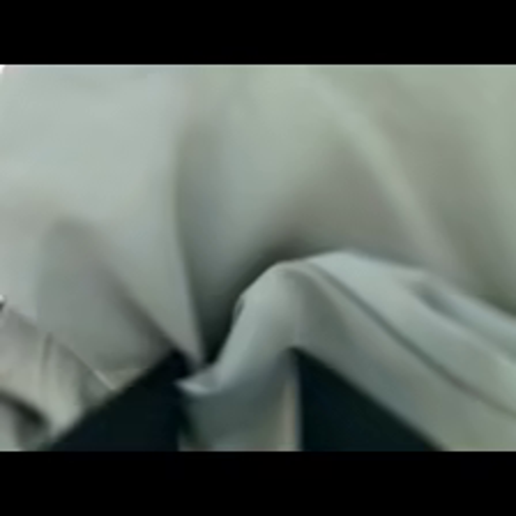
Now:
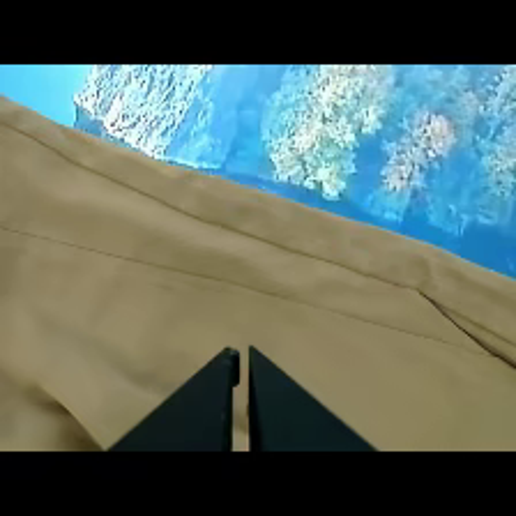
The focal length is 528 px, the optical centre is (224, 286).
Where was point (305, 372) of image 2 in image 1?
out of view
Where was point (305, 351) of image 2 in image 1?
out of view
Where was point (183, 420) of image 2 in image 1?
on the gripper
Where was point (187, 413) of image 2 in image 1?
on the gripper
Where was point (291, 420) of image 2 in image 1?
on the gripper
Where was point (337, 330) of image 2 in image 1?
out of view
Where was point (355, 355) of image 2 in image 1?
out of view
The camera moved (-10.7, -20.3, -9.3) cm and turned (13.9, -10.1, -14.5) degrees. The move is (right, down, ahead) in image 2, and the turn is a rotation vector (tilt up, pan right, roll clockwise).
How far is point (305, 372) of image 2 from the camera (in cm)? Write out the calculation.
Match in image 1: out of view, so can't triangulate
Depth by eye ≈ 30.5 cm
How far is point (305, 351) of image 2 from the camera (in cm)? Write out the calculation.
Match in image 1: out of view, so can't triangulate
Depth by eye ≈ 30.5 cm
